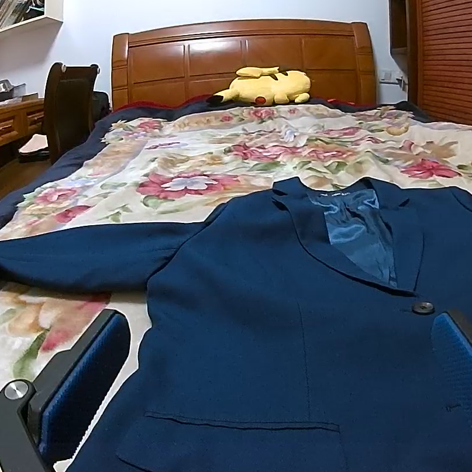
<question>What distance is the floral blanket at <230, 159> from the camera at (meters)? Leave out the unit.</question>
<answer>0.851</answer>
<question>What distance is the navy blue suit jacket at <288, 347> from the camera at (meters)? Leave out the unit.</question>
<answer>0.238</answer>
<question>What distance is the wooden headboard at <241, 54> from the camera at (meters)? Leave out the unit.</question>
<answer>1.668</answer>
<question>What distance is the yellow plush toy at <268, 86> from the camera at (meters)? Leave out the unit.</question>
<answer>1.540</answer>
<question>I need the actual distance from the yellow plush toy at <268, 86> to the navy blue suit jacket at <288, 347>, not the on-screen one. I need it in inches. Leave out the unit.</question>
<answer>57.4</answer>
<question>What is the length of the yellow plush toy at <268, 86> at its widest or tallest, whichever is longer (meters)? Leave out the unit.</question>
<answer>0.366</answer>
